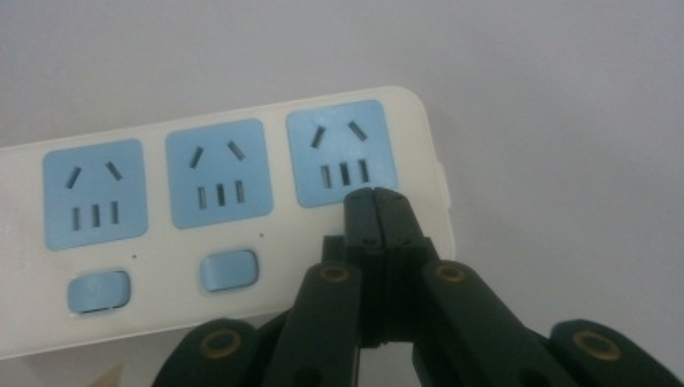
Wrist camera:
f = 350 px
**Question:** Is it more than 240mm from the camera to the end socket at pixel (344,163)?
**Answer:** no

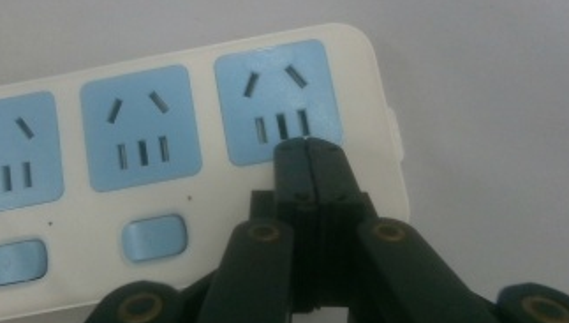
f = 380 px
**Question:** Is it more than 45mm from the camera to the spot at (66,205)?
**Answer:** yes

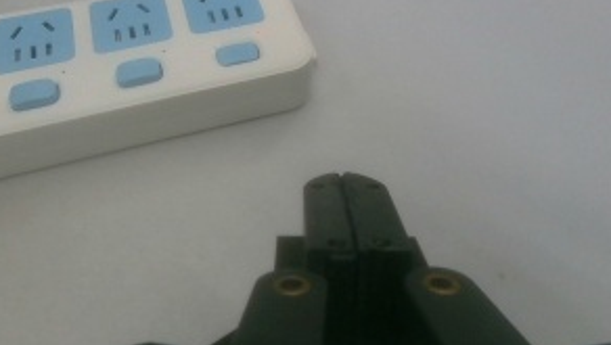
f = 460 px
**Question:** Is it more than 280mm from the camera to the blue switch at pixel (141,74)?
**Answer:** no

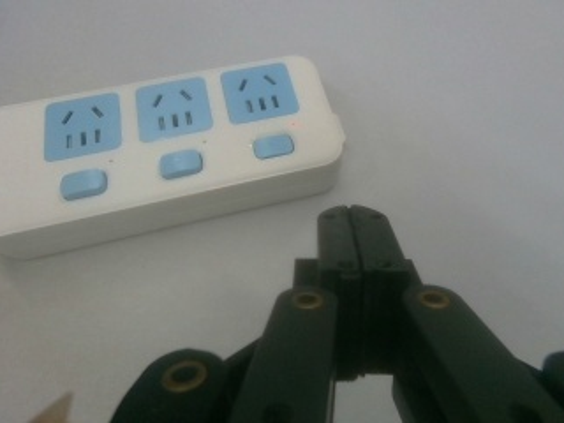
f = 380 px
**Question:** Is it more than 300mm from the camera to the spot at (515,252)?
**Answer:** no

